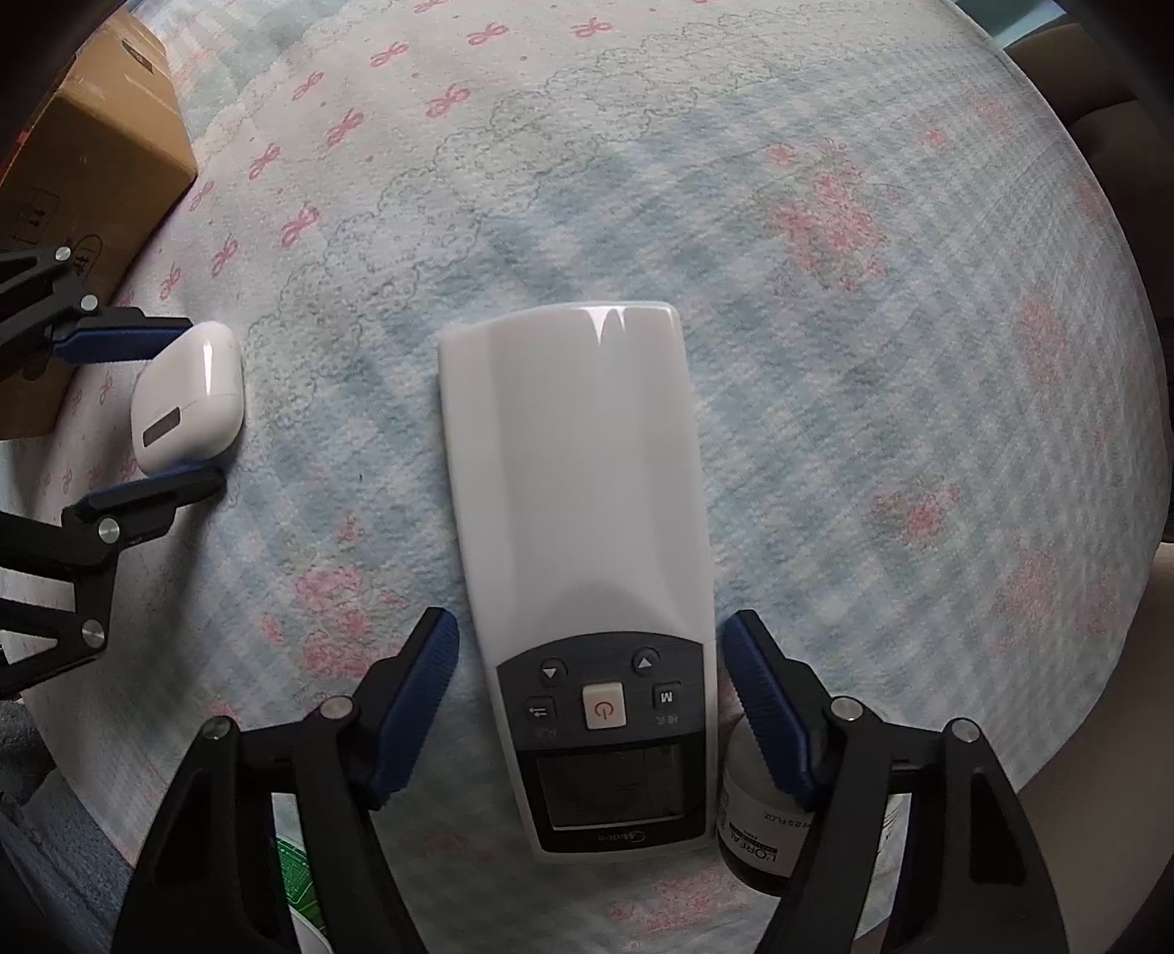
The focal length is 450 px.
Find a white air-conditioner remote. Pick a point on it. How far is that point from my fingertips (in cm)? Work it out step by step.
Where the fingertips would meet: at (591, 613), depth ≈ 12.9 cm
White air-conditioner remote: at (588, 558), depth ≈ 10.2 cm
Forward = object depth − fingertip depth = 10.2 − 12.9 = -2.7 cm
Right of the fingertips ≈ -0.1 cm
Down from the fingertips ≈ -2.1 cm
Total distance = √(forward² + right² + down²) = √((-2.7)² + (-0.1)² + (-2.1)²) = 3.4 cm
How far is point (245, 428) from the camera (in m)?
0.112
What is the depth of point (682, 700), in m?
0.104
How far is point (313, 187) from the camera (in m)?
0.103
